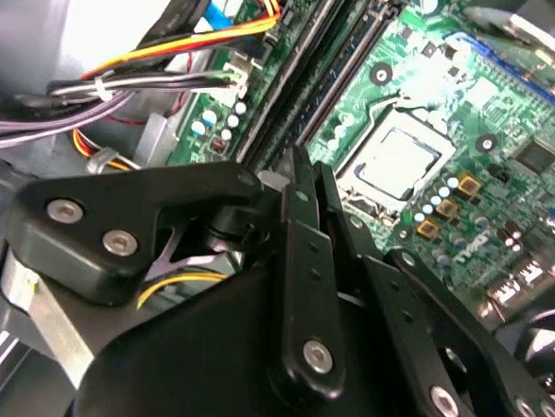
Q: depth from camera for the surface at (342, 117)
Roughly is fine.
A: 21 centimeters.
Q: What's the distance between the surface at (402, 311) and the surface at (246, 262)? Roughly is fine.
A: That's roughly 5 centimeters.
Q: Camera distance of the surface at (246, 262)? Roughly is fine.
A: Looks like 11 centimeters.
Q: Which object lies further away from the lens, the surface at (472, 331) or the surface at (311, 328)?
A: That would be the surface at (472, 331).
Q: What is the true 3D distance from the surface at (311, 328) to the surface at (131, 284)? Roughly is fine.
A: Around 4 centimeters.
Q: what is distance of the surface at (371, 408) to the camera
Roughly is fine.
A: The surface at (371, 408) sits about 7 centimeters away.
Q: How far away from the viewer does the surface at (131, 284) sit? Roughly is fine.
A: Maybe 7 centimeters.
